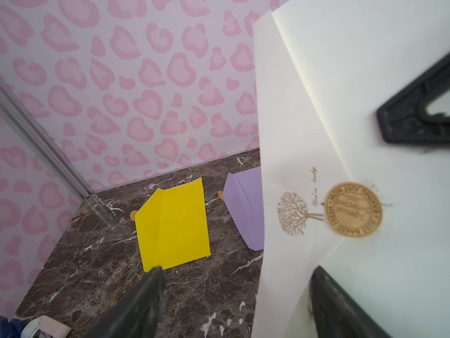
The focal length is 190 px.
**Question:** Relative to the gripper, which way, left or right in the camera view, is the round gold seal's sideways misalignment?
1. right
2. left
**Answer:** 1.

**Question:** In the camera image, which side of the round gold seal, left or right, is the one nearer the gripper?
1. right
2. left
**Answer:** 2.

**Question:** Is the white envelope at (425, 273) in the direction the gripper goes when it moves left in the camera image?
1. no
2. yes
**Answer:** 1.

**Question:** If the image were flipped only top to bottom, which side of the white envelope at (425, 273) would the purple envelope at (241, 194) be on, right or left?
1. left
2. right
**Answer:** 1.

